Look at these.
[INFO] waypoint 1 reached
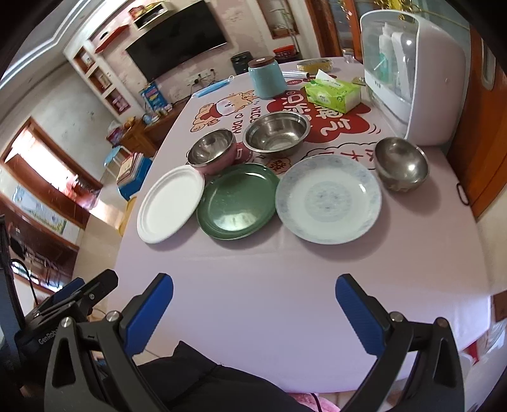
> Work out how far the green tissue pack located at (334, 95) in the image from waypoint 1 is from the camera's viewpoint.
15.3 inches
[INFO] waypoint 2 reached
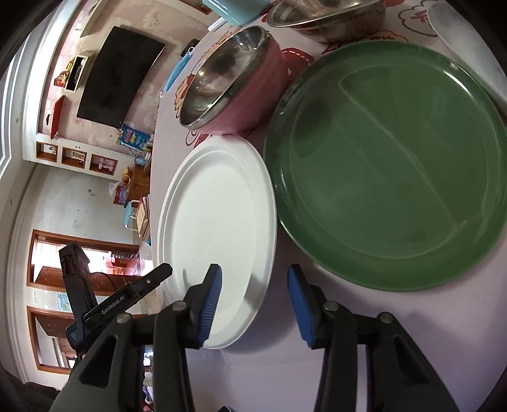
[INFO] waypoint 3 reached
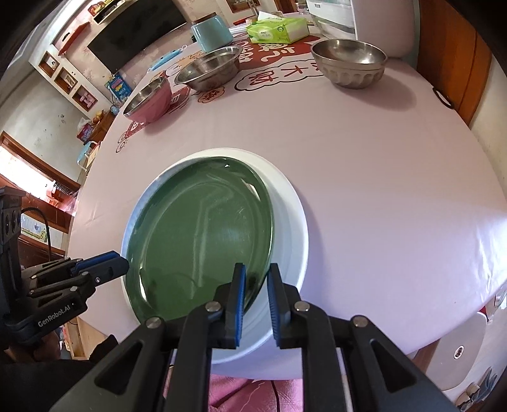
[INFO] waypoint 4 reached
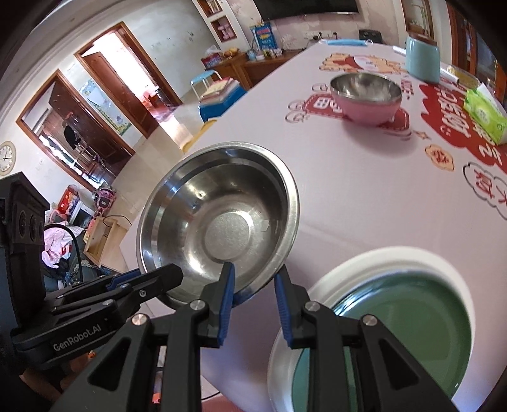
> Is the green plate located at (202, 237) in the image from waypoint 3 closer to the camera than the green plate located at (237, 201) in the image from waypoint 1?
yes
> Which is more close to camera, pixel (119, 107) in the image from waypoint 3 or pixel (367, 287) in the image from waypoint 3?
pixel (367, 287) in the image from waypoint 3
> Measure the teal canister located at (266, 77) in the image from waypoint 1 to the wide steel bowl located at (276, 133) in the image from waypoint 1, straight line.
9.6 inches
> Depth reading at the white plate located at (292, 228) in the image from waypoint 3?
5.9 inches
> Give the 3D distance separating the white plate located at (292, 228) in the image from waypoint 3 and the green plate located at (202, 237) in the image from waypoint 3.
2.8 inches
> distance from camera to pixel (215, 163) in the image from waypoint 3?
6.6 inches
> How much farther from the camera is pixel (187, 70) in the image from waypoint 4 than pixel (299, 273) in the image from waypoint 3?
97.0 inches
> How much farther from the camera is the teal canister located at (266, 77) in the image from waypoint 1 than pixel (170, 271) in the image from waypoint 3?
13.5 inches
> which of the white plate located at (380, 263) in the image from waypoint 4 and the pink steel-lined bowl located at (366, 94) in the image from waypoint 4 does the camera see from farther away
the pink steel-lined bowl
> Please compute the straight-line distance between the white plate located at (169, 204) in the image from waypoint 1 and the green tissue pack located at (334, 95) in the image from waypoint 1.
20.0 inches
